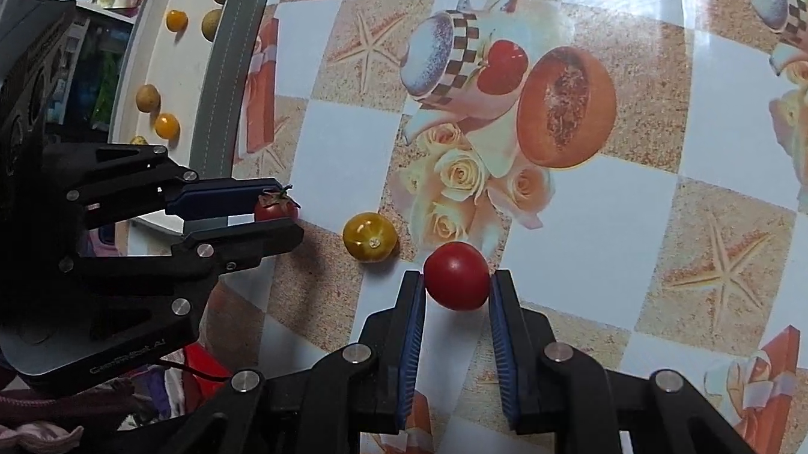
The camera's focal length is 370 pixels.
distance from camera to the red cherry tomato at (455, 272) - 115 millimetres
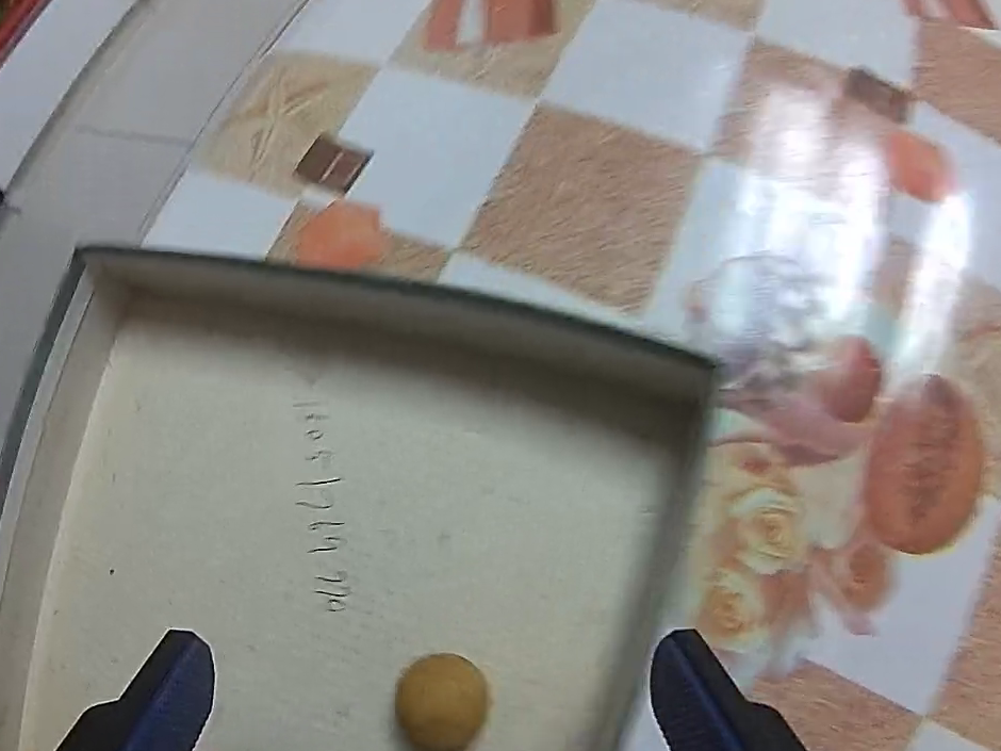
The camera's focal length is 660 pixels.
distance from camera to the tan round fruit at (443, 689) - 154 millimetres
